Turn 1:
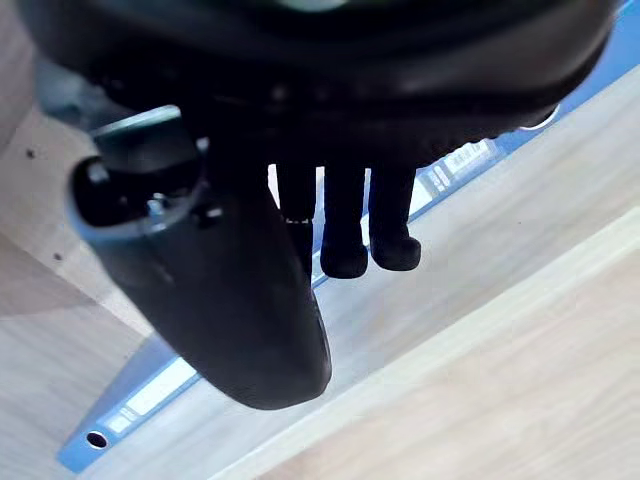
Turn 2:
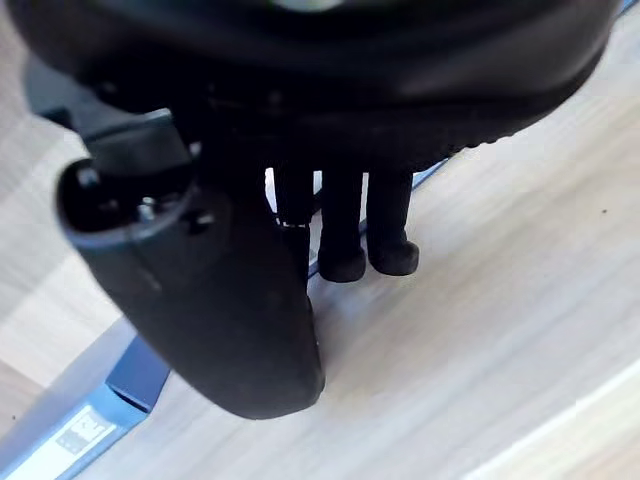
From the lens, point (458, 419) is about 7.4 cm away.
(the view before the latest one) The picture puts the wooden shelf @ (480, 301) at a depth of 11.8 cm.
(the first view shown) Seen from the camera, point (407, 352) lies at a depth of 13.1 cm.
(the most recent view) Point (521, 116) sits 5.3 cm from the camera.
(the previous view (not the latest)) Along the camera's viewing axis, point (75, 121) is 4.9 cm out.
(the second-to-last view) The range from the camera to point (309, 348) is 8.0 cm.
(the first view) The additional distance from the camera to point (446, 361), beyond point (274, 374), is 4.6 cm.
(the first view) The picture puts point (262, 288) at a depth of 6.2 cm.
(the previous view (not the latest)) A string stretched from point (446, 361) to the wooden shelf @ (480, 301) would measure 2.9 cm.
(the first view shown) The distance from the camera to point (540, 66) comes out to 4.7 cm.
